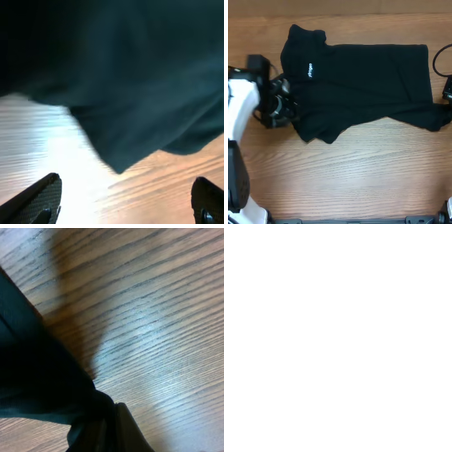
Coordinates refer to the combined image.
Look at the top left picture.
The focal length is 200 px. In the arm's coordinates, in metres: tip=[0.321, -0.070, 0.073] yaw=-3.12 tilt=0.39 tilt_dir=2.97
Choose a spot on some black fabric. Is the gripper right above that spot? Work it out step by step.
Black fabric: at (146, 74)
Spot straight below the gripper: (88, 106)
Error right in the image ≈ 0.049 m
Error up in the image ≈ 0.021 m
Image right, in the arm's axes = (cos(yaw), sin(yaw)) = (cos(-3.12), sin(-3.12)) = (-1.000, -0.022)
Image up, in the arm's axes = (-sin(yaw), cos(yaw)) = (0.022, -1.000)
Move = error right × image right + error up × image up = 0.049 × (-1.000, -0.022) + 0.021 × (0.022, -1.000) = (-0.049, -0.022) m
New position = tip + move = (0.321, -0.070) + (-0.049, -0.022) = (0.272, -0.092) m
Distance to move = √((-0.049)² + (-0.022)²) = 0.054 m
Lined up (within 0.02 m)? 0.054 ≥ 0.02, so no
